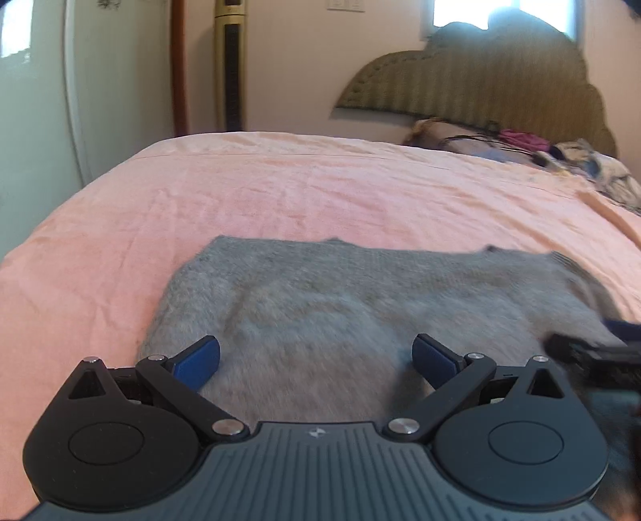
Where in the image do you see a pink bed sheet, and how far from the camera (in centimeters)? Answer: (280, 192), 35.5 cm
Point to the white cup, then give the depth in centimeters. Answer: There isn't a white cup in this view.
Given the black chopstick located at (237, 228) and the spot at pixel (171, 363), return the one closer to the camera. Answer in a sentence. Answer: I'd need a view that shows the black chopstick, and this one doesn't.
